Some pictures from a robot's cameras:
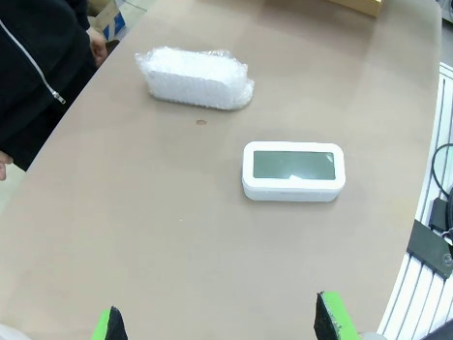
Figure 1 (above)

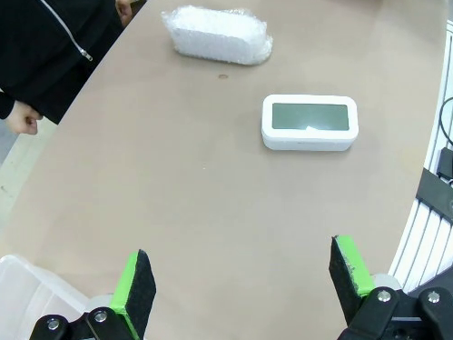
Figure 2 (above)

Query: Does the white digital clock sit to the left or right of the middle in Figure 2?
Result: right
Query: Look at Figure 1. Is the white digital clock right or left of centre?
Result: right
